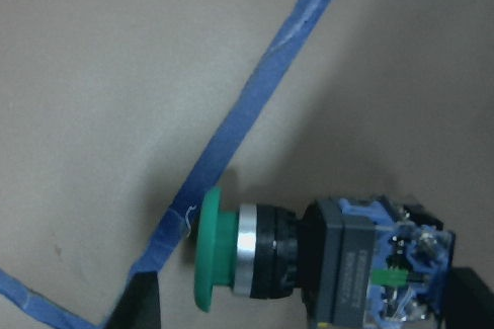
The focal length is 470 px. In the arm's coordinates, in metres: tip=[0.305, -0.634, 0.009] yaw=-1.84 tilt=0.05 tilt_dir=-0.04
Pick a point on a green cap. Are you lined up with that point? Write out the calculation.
Green cap: pixel (220, 226)
Spot straight below the gripper: (298, 280)
Gap right in the image ≈ -0.024 m
Gap up in the image ≈ 0.023 m
Image right, in the arm's axes = (cos(yaw), sin(yaw)) = (cos(-1.84), sin(-1.84)) = (-0.266, -0.964)
Image up, in the arm's axes = (-sin(yaw), cos(yaw)) = (0.964, -0.266)
Move = gap right × image right + gap up × image up = -0.024 × (-0.266, -0.964) + 0.023 × (0.964, -0.266) = (0.029, 0.017) m
Goal = tip + move = (0.305, -0.634) + (0.029, 0.017) = (0.334, -0.617) m
Distance to move = √(0.029² + 0.017²) = 0.034 m
Lined up (within 0.02 m)? 0.034 ≥ 0.02, so no
